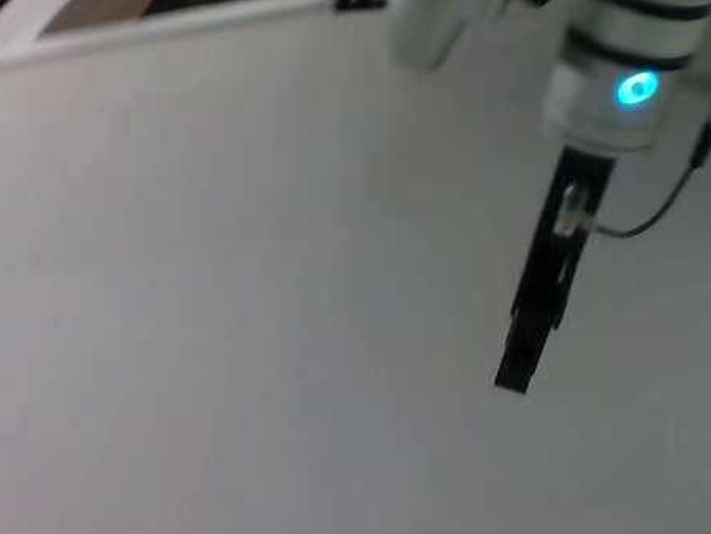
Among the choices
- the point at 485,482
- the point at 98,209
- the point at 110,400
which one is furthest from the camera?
the point at 98,209

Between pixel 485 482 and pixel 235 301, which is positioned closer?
pixel 485 482

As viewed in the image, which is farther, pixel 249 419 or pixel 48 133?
pixel 48 133

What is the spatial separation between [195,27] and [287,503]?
61.7 cm

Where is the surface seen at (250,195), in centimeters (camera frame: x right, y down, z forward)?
(-8.2, -5.6, 76.4)

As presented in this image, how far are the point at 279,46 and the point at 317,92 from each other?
108 mm

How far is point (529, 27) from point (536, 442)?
437 millimetres

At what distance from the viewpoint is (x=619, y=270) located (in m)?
0.588

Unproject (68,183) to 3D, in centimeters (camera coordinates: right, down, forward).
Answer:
(-24.9, -7.3, 85.9)

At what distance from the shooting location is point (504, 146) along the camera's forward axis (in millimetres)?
713

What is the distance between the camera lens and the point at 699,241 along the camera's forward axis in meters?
0.585

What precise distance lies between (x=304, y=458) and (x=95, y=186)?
389 mm

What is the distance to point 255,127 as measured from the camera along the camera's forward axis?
836 millimetres

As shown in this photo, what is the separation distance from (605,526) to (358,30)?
1.898 ft

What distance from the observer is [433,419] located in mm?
546

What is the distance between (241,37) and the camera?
0.969 metres

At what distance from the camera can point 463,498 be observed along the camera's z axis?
50.2 cm

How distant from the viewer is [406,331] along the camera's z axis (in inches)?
23.76

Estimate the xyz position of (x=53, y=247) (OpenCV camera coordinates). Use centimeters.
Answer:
(-24.2, -1.5, 79.1)

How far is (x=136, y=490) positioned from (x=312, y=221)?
239 millimetres

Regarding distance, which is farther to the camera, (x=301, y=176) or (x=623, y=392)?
(x=301, y=176)

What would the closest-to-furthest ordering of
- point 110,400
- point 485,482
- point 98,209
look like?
point 485,482, point 110,400, point 98,209

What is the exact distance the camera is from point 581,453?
50.0cm
